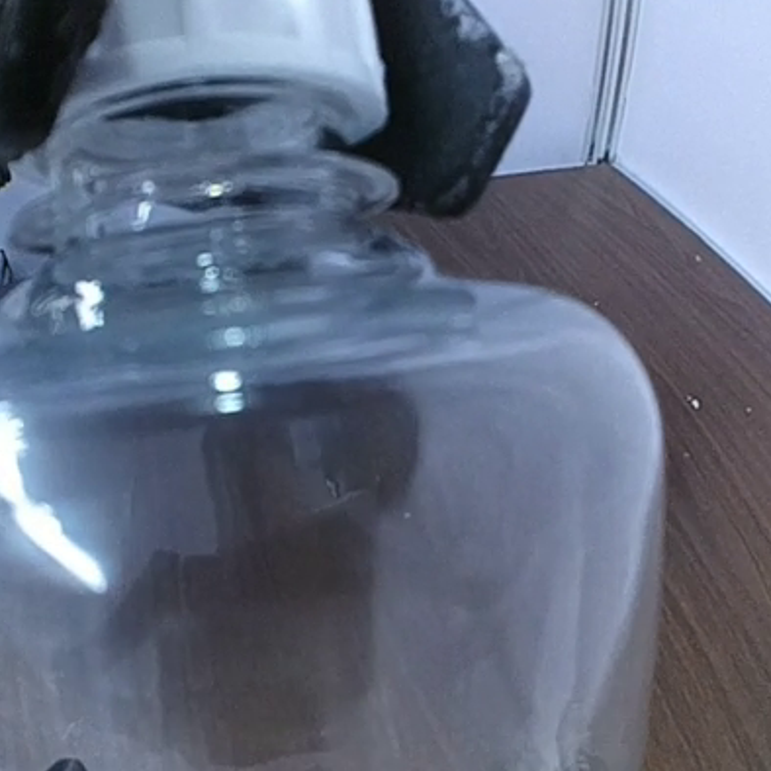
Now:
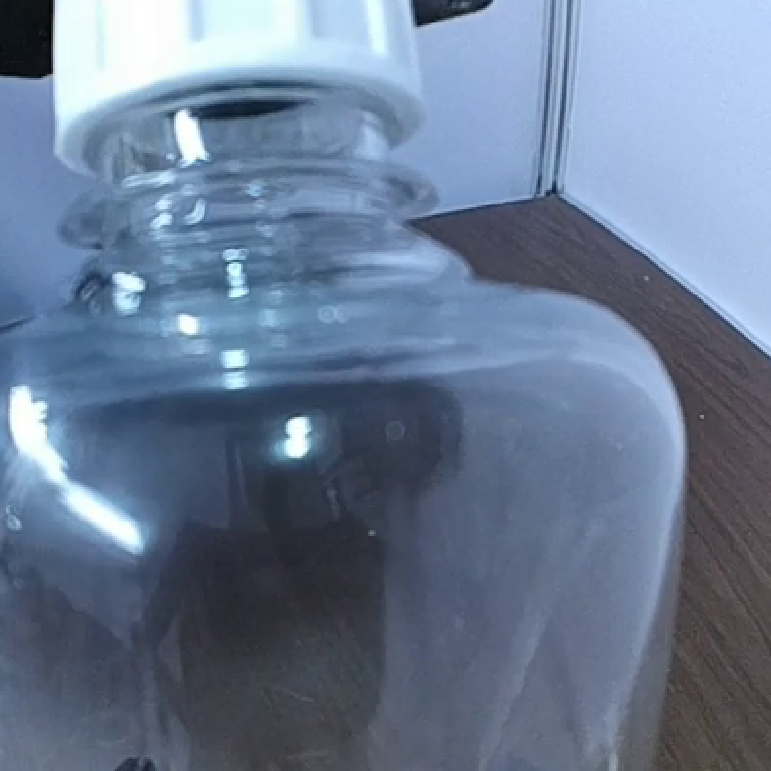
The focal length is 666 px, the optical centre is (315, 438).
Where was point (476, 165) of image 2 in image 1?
[528, 128]
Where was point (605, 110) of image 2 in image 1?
[664, 82]
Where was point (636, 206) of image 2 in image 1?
[691, 183]
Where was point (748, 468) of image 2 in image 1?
out of view
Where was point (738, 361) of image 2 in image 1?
out of view
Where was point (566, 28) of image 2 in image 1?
out of view
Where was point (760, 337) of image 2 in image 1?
out of view
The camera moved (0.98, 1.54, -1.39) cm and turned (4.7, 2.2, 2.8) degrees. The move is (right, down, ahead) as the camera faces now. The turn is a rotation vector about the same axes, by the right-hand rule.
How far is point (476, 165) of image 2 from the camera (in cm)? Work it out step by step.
Same point in image 1: (528, 128)
Lens distortion: too large to triangulate
Estimated depth ≈ 75.1 cm
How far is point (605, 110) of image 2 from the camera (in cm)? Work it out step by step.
Same point in image 1: (664, 82)
Lens distortion: too large to triangulate
Estimated depth ≈ 64.9 cm
